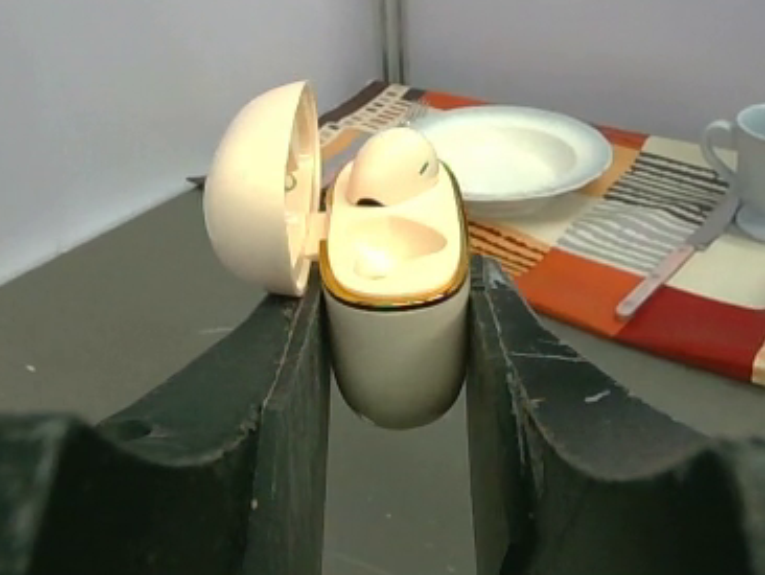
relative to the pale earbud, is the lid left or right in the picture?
left
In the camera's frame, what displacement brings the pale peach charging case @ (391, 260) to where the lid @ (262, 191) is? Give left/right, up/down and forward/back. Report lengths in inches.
left by 0.7 inches / up by 0.4 inches / back by 0.3 inches
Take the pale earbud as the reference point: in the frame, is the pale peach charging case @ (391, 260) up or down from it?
down
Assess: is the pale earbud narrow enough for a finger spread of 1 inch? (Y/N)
Y
